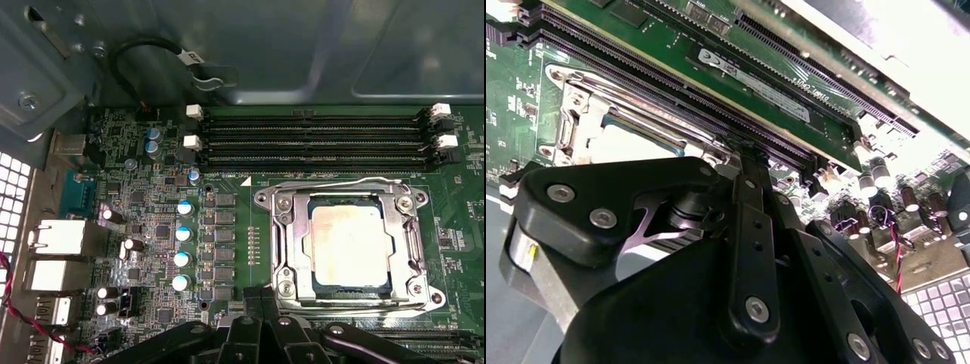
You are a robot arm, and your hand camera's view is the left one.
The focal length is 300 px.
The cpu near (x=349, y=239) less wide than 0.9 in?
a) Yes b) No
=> b
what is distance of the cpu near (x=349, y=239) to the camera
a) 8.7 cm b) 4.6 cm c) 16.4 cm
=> c
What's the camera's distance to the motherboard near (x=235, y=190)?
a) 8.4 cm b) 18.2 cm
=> b
